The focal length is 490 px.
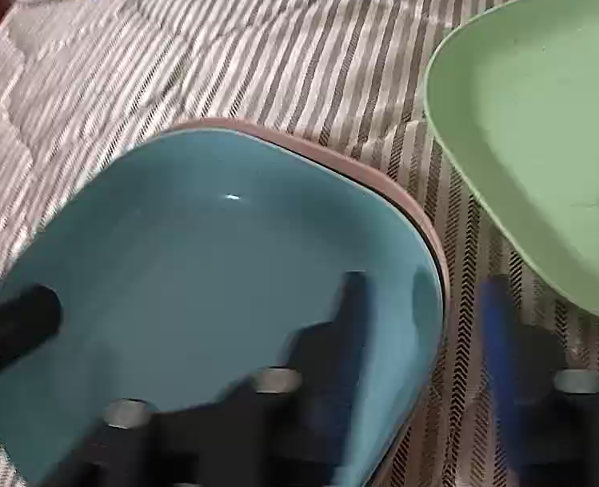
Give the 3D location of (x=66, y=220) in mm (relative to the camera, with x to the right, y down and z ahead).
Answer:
(-91, -5, 175)

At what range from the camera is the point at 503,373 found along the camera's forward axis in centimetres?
8.2

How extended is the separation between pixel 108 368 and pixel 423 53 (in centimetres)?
18.8

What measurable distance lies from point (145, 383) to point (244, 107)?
0.417 ft

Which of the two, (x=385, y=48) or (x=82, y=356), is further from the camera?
(x=385, y=48)

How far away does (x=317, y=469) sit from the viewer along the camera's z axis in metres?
0.070

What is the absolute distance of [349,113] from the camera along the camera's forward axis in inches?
7.97

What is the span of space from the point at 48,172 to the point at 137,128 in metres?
0.061

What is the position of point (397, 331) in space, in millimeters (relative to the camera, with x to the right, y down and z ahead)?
(27, 26, 139)

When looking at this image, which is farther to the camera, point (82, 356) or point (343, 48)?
point (343, 48)

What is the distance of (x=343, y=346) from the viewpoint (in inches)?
3.62

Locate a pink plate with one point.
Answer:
(393, 198)

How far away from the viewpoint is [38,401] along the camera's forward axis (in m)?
0.156

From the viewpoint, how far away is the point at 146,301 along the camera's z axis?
18.3cm

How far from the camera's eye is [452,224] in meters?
0.170

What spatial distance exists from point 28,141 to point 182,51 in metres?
0.112

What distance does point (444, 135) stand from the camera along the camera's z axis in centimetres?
16.0

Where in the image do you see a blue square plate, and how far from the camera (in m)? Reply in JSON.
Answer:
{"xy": [225, 258], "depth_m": 0.180}

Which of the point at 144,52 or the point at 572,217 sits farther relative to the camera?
the point at 144,52
